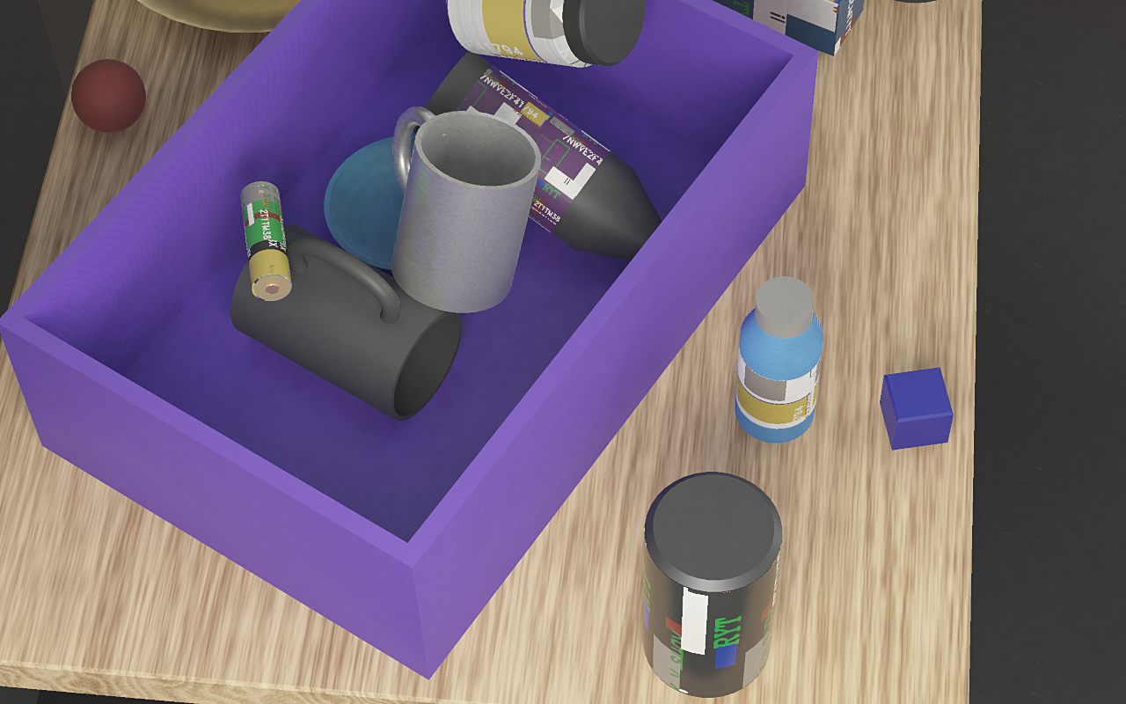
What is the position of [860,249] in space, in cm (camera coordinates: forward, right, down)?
(142.6, 17.1, -5.9)

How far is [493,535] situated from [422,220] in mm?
171

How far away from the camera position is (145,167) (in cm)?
131.7

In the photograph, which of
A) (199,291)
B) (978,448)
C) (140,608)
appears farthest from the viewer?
(978,448)

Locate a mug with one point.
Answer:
(352, 326)

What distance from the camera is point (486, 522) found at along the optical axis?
1243mm

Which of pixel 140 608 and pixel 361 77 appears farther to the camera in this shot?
pixel 361 77

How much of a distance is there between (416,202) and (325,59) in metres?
0.156

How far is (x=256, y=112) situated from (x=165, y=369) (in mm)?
152

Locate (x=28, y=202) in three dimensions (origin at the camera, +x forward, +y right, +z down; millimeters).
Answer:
(1977, -425, -118)

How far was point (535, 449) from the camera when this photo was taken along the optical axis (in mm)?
1254

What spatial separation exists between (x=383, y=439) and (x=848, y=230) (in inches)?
11.72

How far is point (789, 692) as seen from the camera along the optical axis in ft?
4.175

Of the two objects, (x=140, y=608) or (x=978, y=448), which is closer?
(x=140, y=608)

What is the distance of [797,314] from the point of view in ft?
4.181

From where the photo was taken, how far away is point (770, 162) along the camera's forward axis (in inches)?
53.96

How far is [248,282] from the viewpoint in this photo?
1345mm

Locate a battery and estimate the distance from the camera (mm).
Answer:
(266, 241), 1313 mm

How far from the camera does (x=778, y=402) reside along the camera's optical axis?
1.321 meters
